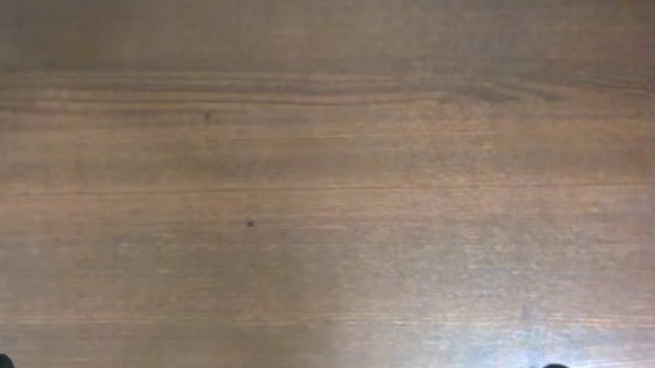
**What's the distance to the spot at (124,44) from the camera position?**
~45.0 centimetres

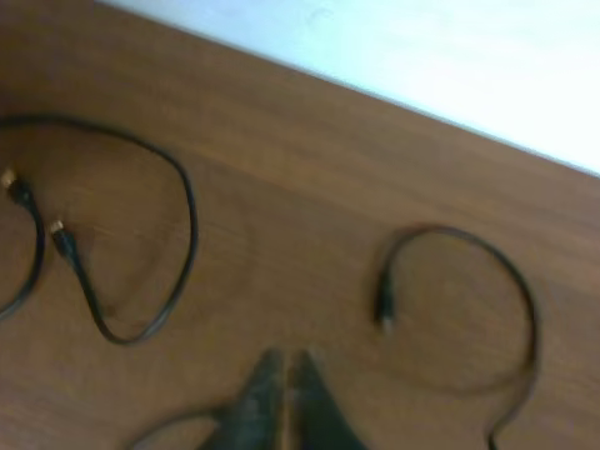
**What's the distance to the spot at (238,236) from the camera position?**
~36.5 centimetres

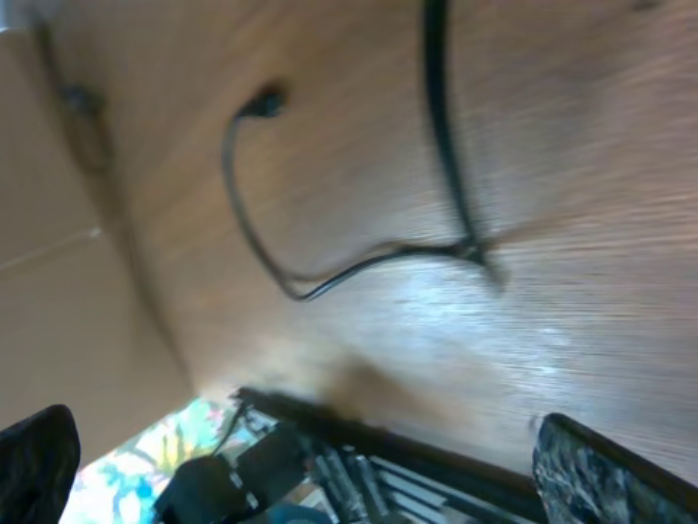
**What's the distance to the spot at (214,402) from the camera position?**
~87.8 centimetres

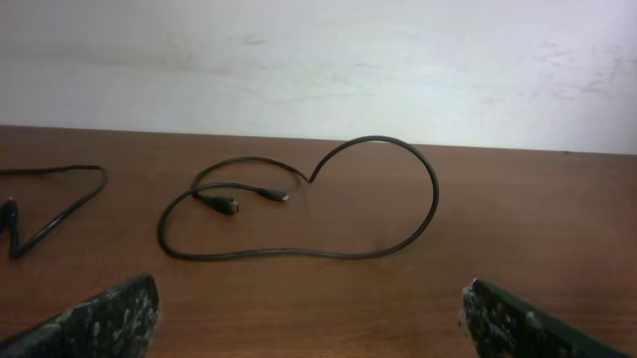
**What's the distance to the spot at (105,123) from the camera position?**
~59.2 centimetres

